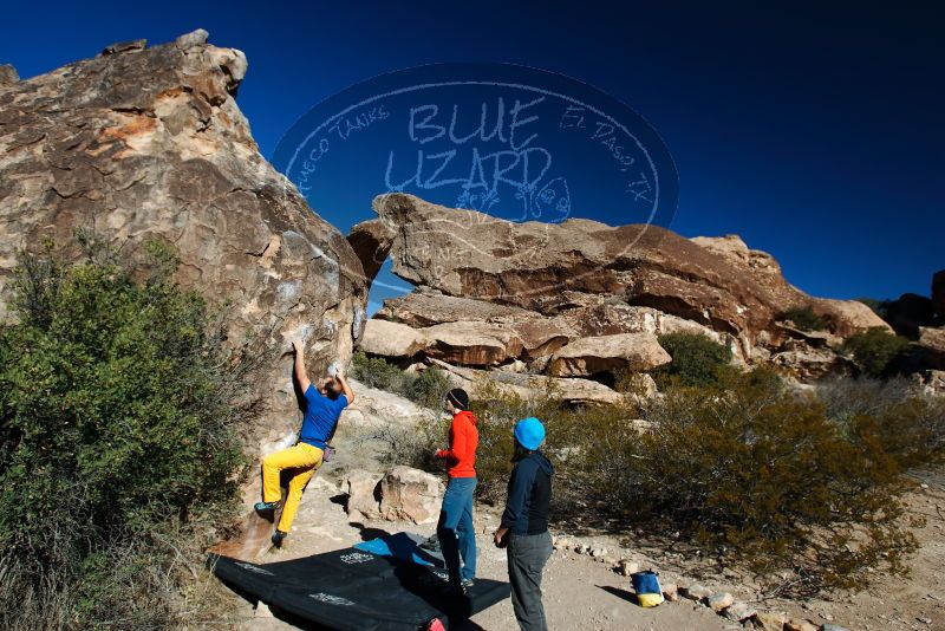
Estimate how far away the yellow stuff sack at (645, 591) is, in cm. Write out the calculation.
Edges: (642, 570), (652, 607)
True span ≈ 31.2 cm
Apparent span = √((652 − 642)² + (607 − 570)²) = 38 px
Focal length ≈ 540 px
Distance = focal length × true span ÷ apparent span = 540 × 31.2 ÷ 38 = 443.4 cm
